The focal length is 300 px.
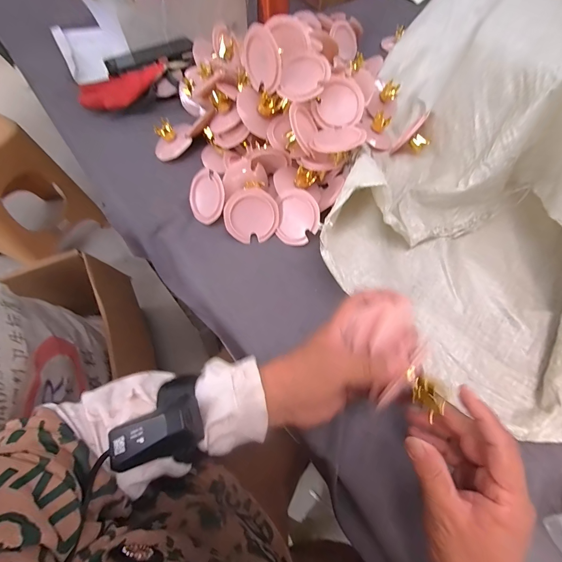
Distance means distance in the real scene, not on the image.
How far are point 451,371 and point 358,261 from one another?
0.17 m

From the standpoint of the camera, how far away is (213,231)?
450 millimetres

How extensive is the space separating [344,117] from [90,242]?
1.27 metres

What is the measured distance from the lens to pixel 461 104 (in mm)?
430

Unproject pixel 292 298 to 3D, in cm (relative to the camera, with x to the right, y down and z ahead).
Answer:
(1.7, 2.6, 44.0)

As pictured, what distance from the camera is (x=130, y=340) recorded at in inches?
40.62

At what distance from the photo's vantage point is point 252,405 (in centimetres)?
24.9

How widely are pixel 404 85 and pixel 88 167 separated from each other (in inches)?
24.05

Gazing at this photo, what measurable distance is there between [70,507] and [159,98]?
618 millimetres

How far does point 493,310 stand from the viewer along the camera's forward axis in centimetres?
40.3

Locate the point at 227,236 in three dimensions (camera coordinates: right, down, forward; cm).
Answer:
(-7.8, -6.6, 44.9)

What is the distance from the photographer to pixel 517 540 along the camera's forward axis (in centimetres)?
20.0

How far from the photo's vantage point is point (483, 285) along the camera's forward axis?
419 mm

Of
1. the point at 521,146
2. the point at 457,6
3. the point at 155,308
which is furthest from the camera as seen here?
the point at 155,308

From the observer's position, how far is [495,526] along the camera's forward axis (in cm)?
20.1

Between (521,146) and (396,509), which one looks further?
(521,146)

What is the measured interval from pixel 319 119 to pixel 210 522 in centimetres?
52.3

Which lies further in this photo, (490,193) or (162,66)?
(162,66)

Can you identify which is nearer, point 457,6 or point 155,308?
point 457,6

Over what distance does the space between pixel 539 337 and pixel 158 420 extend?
0.45 metres

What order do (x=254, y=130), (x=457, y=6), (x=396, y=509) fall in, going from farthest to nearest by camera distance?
(x=457, y=6) > (x=254, y=130) > (x=396, y=509)

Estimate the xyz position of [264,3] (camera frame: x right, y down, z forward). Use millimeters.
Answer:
(-33, -563, 617)

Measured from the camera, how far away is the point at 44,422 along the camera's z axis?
9.64 inches
